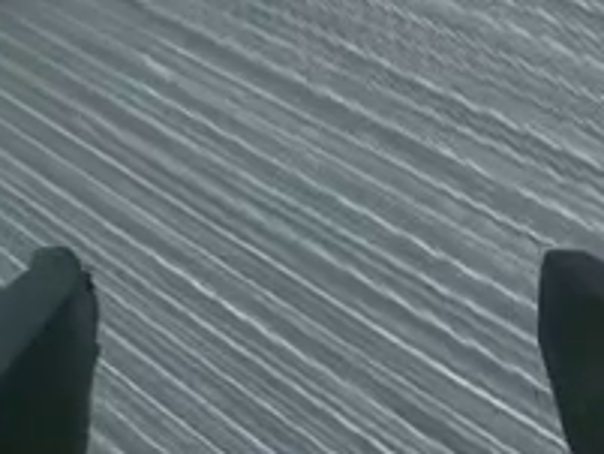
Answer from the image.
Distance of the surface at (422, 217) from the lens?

23.2 centimeters.

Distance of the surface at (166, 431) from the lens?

23.2 centimeters.

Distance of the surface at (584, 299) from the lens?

9.8 centimeters.

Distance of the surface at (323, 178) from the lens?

24.2 centimeters.

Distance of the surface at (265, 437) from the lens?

22.5 centimeters.

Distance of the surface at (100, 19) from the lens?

27.8 centimeters.

